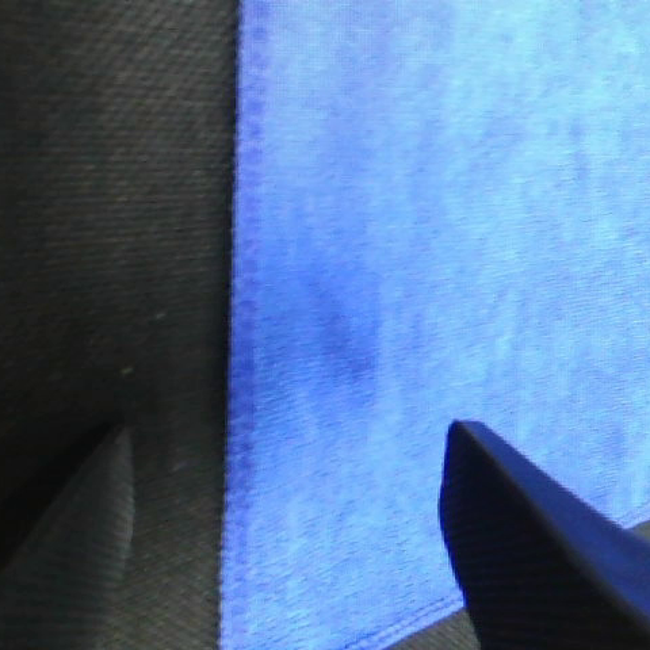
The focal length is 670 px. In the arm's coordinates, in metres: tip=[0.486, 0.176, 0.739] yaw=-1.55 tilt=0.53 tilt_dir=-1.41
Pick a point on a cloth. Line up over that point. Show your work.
Cloth: pixel (478, 233)
Spot straight below the gripper: (244, 434)
Gap right in the picture ≈ 0.065 m
Gap up in the picture ≈ 0.035 m
Picture right, in the arm's axes = (cos(yaw), sin(yaw)) = (cos(-1.55), sin(-1.55)) = (0.021, -1.000)
Picture up, in the arm's axes = (-sin(yaw), cos(yaw)) = (1.000, 0.021)
Move = gap right × picture right + gap up × picture up = 0.065 × (0.021, -1.000) + 0.035 × (1.000, 0.021) = (0.036, -0.064) m
New position = tip + move = (0.486, 0.176) + (0.036, -0.064) = (0.522, 0.112) m
Length of the move = √(0.036² + (-0.064)²) = 0.073 m
Lined up to begin with (within 0.02 m)? 0.073 ≥ 0.02, so no
